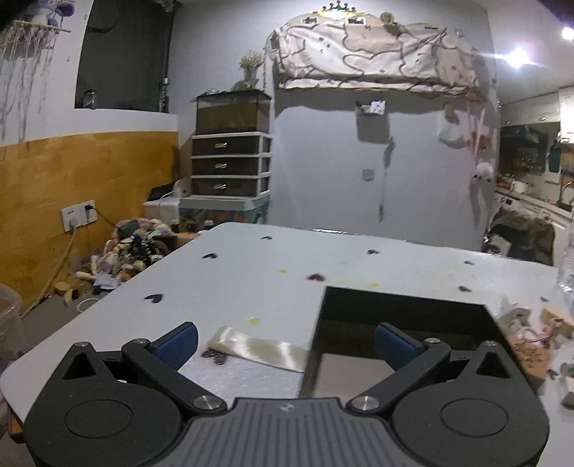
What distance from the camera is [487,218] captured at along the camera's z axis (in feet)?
3.486

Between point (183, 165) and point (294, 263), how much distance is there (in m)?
1.153

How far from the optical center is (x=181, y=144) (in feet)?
4.288

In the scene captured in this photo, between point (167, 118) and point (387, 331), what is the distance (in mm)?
1502

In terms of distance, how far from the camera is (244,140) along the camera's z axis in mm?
1029

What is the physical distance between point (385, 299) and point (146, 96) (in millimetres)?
1478

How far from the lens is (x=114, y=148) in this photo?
0.897 meters

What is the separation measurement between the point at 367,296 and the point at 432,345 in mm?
200

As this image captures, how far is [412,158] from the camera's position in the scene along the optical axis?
1078mm

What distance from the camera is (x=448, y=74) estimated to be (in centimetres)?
82.7

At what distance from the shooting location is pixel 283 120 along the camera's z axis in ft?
3.820

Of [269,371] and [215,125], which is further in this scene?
[215,125]

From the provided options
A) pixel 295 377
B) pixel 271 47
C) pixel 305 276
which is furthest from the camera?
pixel 271 47

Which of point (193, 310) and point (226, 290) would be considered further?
point (226, 290)

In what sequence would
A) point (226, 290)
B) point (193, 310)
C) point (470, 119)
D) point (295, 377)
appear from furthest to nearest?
point (470, 119), point (226, 290), point (193, 310), point (295, 377)

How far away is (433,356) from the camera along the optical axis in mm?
79

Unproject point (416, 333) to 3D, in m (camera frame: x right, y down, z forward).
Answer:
(0.153, 0.084, 0.283)

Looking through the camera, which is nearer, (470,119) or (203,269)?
(203,269)

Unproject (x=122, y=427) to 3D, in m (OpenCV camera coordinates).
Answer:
(-0.037, 0.037, 0.043)

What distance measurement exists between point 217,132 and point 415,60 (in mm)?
977

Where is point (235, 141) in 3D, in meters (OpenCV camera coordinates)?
(-0.213, -0.507, 1.034)

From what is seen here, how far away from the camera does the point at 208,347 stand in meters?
0.282

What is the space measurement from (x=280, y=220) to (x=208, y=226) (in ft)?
1.308
